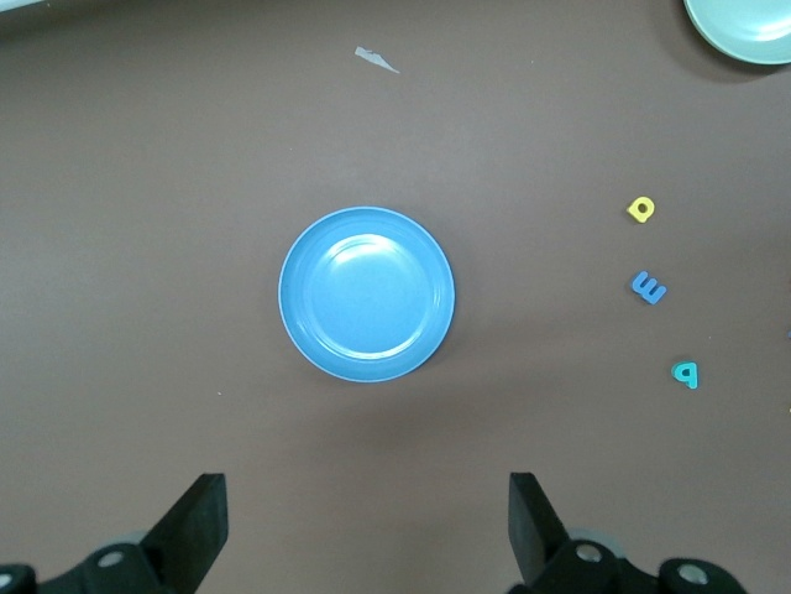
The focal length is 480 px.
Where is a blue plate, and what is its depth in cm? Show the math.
Location: (367, 296)
Endpoints: (278, 294), (455, 294)
Size in pixels = 455 - 278 = 177 px
Actual size ≈ 19.9 cm
Distance from the camera = focal length * actual size / size in pixels = 480 * 19.9 / 177 = 54.0 cm
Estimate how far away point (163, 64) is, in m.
0.540
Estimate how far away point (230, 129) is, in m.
0.545
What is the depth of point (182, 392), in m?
0.584
